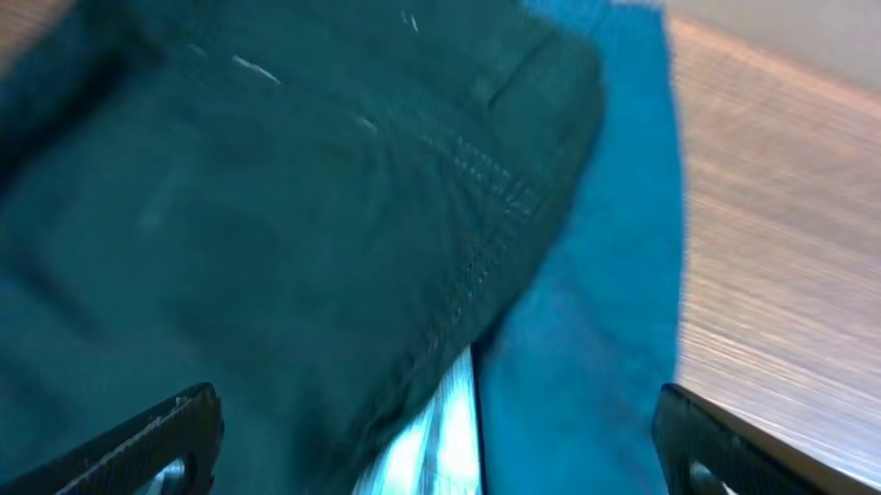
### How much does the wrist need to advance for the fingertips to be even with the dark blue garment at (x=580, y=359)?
approx. 0.069 m

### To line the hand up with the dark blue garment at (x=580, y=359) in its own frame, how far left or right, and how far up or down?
0.056 m right, then 0.045 m down

